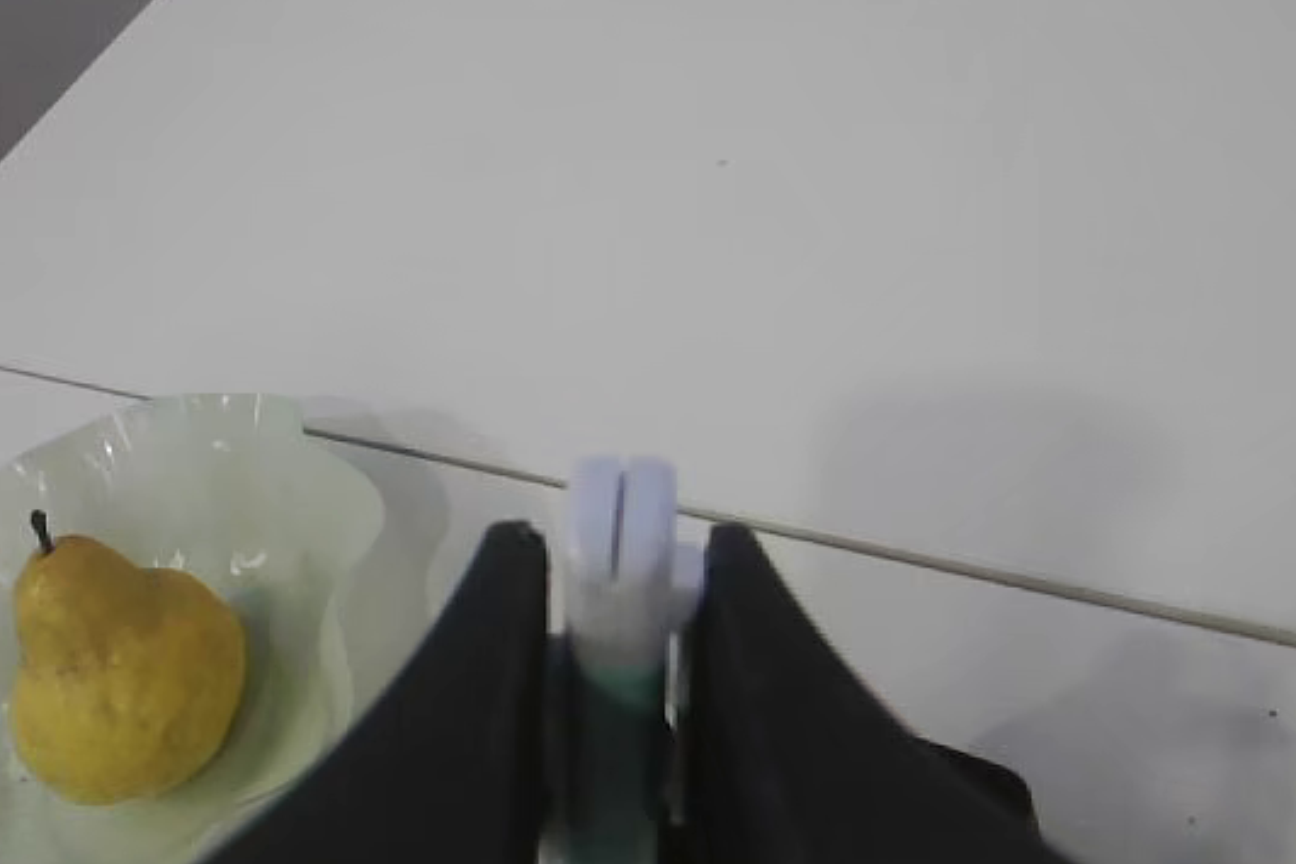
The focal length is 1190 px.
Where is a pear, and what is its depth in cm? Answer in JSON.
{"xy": [129, 680], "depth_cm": 37.2}
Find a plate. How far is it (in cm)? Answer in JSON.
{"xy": [212, 486], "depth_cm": 45.4}
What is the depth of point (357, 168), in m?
0.628
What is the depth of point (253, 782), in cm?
39.4
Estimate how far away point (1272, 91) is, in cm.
44.2
